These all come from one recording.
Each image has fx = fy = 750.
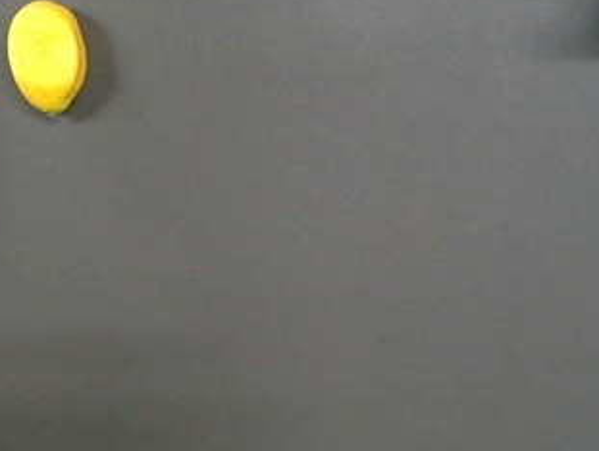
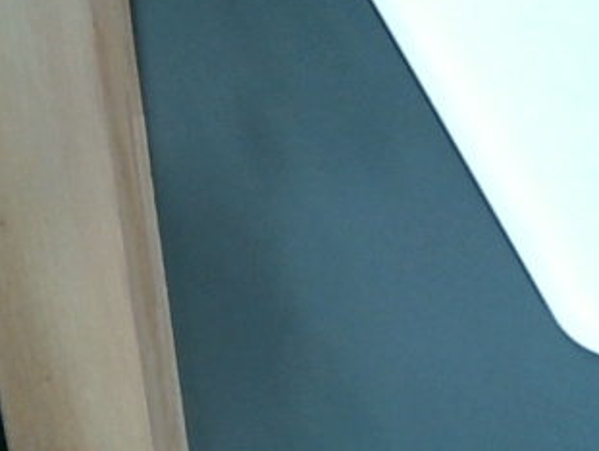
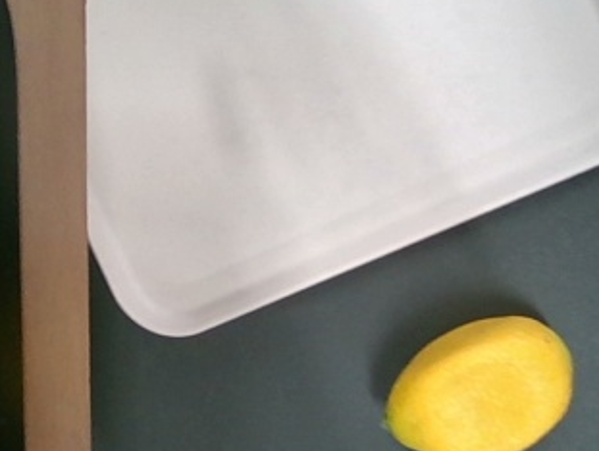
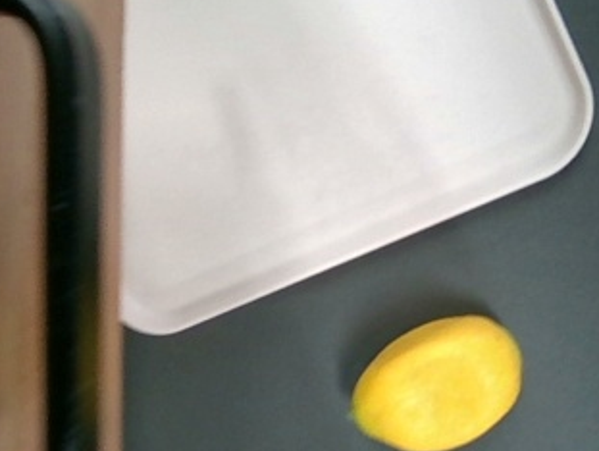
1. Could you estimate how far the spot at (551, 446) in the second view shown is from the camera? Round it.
Approximately 0.37 metres
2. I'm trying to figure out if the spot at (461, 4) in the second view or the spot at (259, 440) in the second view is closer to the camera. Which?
The spot at (461, 4) in the second view
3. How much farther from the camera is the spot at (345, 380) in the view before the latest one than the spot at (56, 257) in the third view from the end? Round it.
0.19 metres
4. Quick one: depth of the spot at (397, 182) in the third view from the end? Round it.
Approximately 0.35 metres
